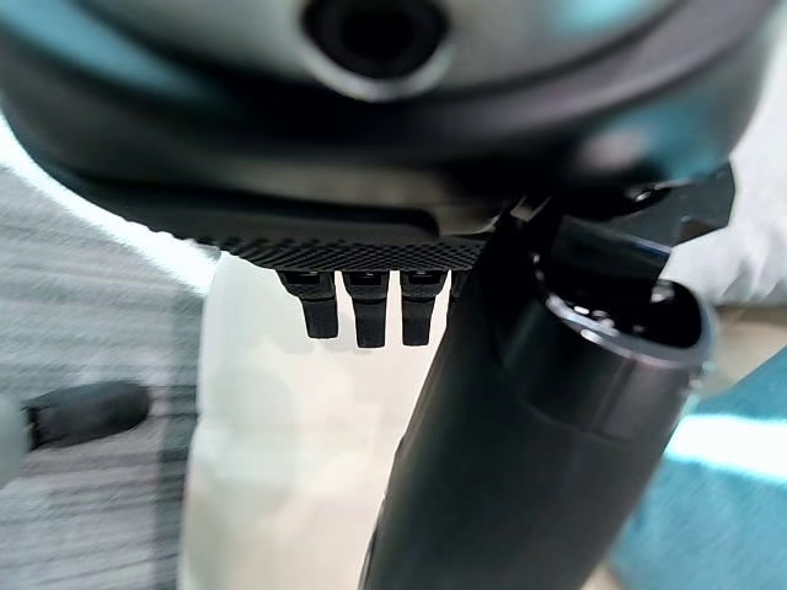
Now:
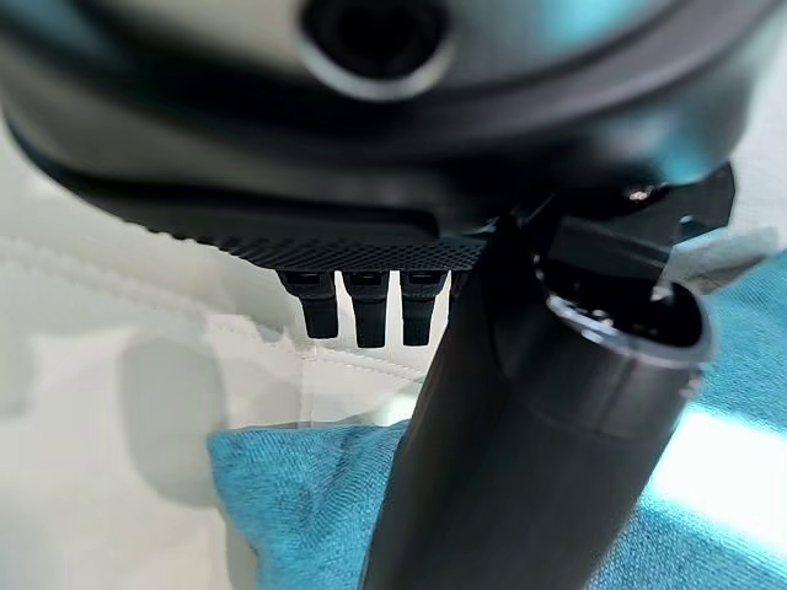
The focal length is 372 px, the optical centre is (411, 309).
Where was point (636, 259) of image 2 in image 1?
on the gripper
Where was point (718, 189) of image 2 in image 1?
on the gripper
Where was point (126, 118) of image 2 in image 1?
on the gripper
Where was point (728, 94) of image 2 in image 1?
on the gripper
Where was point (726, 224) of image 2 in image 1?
on the gripper
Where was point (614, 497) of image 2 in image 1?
on the gripper
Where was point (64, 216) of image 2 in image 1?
hidden
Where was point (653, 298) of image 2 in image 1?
on the gripper
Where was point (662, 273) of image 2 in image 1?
on the gripper
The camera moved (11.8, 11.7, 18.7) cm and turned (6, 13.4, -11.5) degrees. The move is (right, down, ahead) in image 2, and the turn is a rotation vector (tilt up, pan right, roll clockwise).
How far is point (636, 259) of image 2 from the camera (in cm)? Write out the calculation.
Match in image 1: it moves with the camera, so can't triangulate
Depth ≈ 5.9 cm
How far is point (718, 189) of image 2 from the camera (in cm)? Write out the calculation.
Match in image 1: it moves with the camera, so can't triangulate
Depth ≈ 6.2 cm
